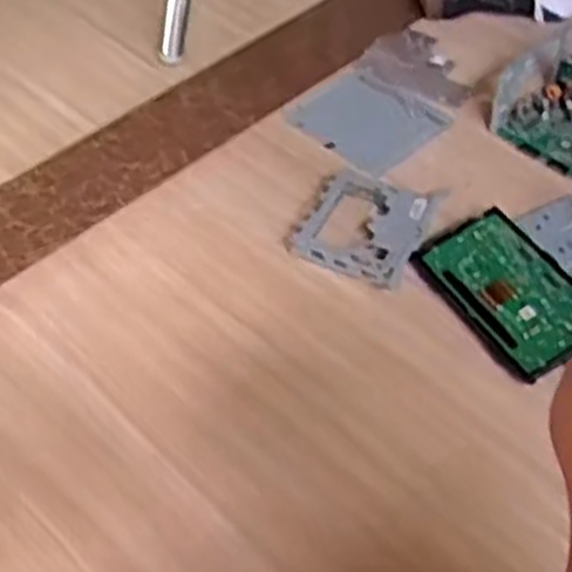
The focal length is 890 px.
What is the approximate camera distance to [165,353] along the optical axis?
95.5cm

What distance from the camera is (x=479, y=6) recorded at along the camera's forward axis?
4.233ft

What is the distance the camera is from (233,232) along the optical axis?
3.588 ft

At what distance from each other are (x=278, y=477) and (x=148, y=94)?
24.75 inches

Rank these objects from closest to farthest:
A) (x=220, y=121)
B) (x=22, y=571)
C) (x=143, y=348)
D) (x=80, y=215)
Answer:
(x=22, y=571)
(x=143, y=348)
(x=80, y=215)
(x=220, y=121)

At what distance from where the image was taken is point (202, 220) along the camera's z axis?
1107 millimetres

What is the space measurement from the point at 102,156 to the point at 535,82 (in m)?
0.578

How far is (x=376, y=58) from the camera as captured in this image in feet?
4.158

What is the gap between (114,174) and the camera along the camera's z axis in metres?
1.153

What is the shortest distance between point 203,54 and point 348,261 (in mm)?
449

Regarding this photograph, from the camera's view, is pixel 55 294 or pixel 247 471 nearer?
pixel 247 471

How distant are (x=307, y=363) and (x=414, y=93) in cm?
45.7

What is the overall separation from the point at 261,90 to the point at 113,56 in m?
0.240

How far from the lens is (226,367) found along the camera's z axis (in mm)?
943

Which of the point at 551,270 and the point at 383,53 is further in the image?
the point at 383,53

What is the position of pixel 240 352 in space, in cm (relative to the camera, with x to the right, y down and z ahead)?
(-4.9, 7.2, 95.8)

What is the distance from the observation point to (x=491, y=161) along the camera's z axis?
3.725 feet

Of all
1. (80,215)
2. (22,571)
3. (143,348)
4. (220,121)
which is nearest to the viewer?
(22,571)

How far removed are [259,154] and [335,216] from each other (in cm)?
15.2

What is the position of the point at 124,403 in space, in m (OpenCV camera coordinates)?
(-0.168, 0.122, 0.913)

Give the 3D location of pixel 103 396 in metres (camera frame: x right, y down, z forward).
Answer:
(-0.191, 0.116, 0.919)

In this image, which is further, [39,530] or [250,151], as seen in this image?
[250,151]

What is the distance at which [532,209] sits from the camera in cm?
109.3
